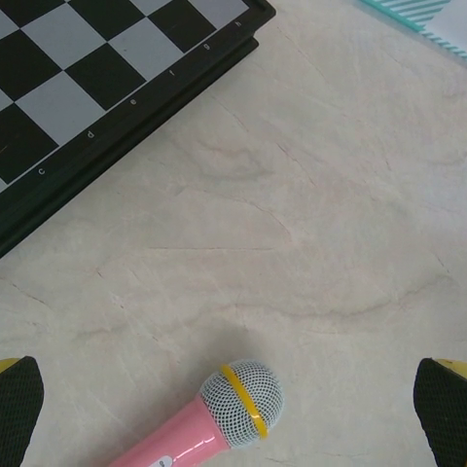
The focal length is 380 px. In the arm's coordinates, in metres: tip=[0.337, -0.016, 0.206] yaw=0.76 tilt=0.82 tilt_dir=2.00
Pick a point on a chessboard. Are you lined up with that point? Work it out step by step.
Chessboard: at (36, 97)
Going straight down, the gripper lands at: (138, 364)
Offset right in the image ≈ -0.081 m
Offset up in the image ≈ 0.165 m
Image right, in the arm's axes = (cos(yaw), sin(yaw)) = (cos(0.76), sin(0.76)) = (0.725, 0.689)
Image up, in the arm's axes = (-sin(yaw), cos(yaw)) = (-0.689, 0.725)
Move = offset right * image right + offset up * image up = -0.081 * (0.725, 0.689) + 0.165 * (-0.689, 0.725) = (-0.172, 0.064) m
New position = tip + move = (0.337, -0.016) + (-0.172, 0.064) = (0.165, 0.048) m
Length of the move = sqrt((-0.172)^2 + 0.064^2) = 0.184 m
Lined up (within 0.02 m)? 0.184 >= 0.02, so no
